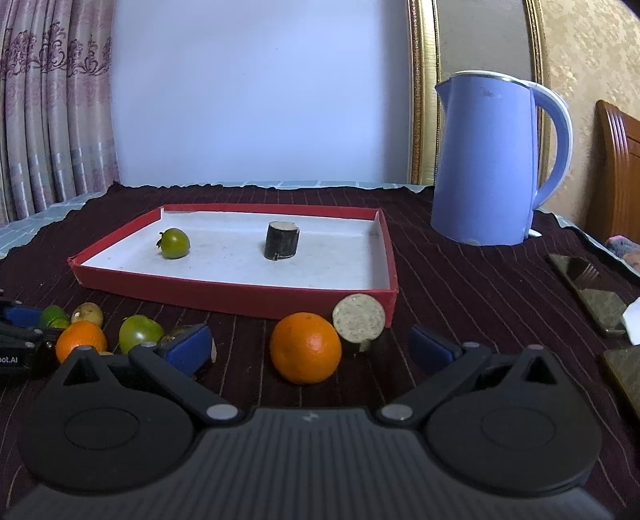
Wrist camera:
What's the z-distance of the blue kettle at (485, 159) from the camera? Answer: 0.306 m
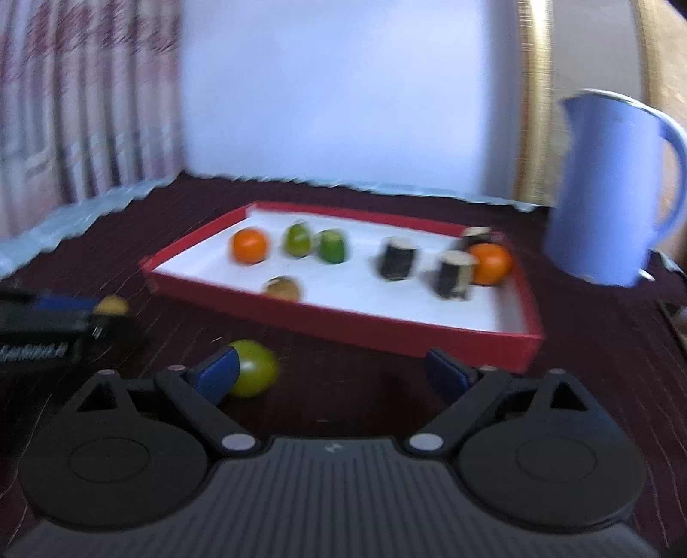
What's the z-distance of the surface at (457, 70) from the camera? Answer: 0.678 m
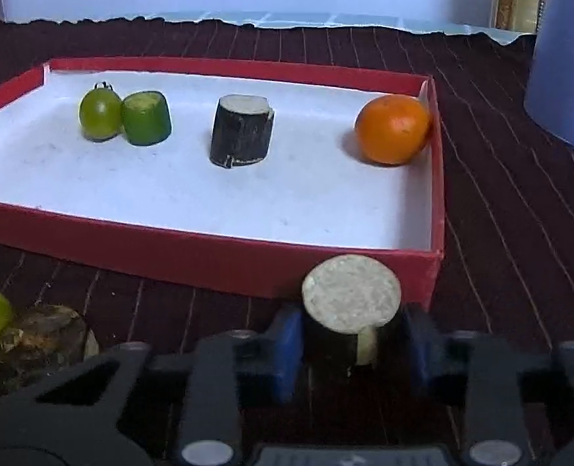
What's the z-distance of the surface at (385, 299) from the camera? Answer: 0.133 m
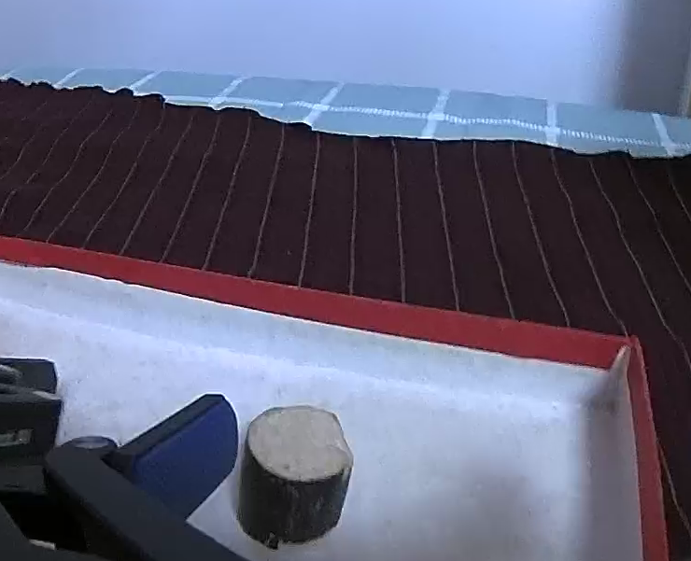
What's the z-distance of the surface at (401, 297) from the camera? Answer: 0.321 m
